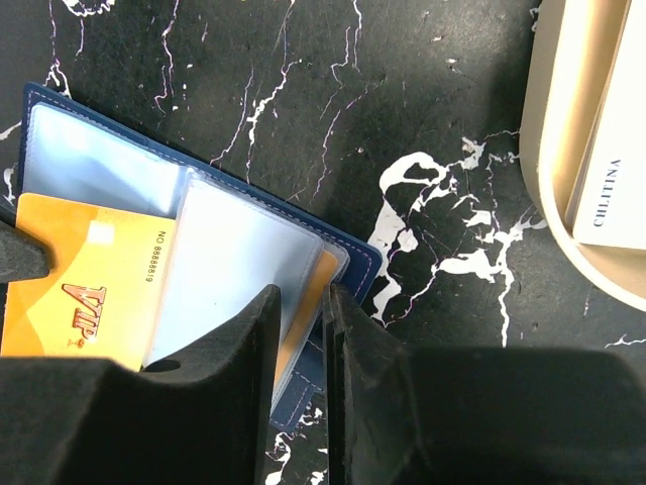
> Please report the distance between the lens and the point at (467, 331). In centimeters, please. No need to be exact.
15 cm
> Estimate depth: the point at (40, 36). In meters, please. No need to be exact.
0.16 m
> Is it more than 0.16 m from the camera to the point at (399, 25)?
No
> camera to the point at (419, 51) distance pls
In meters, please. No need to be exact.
0.12 m
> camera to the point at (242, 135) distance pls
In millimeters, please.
146 mm
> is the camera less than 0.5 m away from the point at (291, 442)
Yes
